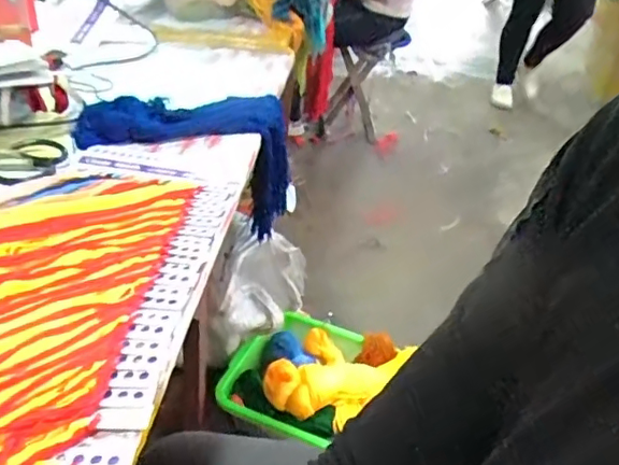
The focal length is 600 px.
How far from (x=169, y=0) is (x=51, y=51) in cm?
48.7

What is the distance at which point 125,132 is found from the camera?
0.941 metres

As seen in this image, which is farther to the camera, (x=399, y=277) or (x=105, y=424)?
(x=399, y=277)

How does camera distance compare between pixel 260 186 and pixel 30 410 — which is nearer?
pixel 30 410

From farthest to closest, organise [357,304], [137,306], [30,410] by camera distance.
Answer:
[357,304], [137,306], [30,410]

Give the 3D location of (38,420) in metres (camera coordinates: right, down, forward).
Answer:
(-0.215, 0.149, 0.473)

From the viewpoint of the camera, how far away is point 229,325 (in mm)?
1229

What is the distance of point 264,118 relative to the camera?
106.9 centimetres

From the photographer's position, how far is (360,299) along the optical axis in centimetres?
204.9

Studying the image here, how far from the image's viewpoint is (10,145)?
2.894 feet

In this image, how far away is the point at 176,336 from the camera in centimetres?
57.9

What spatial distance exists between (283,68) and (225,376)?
746 mm

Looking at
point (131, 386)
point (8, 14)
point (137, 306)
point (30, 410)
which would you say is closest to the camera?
point (30, 410)

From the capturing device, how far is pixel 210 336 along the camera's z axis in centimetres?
120.4

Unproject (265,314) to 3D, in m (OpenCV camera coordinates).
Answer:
(-0.095, 0.179, 1.298)

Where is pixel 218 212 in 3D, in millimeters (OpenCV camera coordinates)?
(-121, -26, 794)

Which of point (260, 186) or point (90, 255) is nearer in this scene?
point (90, 255)

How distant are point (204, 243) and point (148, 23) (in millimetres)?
1197

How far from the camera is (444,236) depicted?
7.369 feet

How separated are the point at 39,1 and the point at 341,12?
1629mm

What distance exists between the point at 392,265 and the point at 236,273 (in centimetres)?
108.2

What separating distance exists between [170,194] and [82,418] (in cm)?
36.5

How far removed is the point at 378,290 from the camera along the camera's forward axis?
2088mm
